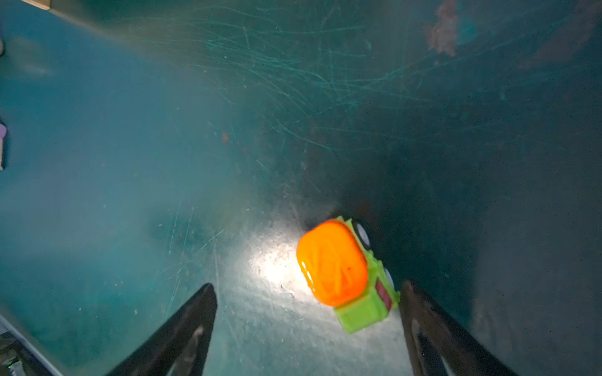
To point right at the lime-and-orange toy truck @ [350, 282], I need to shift 2 centimetres to the right and 1 centimetre up.
